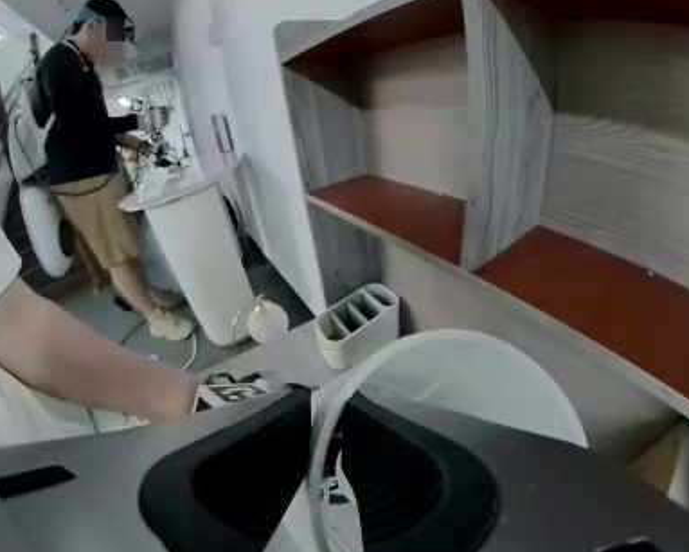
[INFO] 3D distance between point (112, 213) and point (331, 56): 129 cm
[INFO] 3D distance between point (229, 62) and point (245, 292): 110 cm
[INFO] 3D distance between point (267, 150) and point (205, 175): 27 cm
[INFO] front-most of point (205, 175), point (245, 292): point (205, 175)
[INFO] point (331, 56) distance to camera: 33 cm
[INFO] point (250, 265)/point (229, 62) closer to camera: point (229, 62)
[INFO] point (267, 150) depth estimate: 99 cm
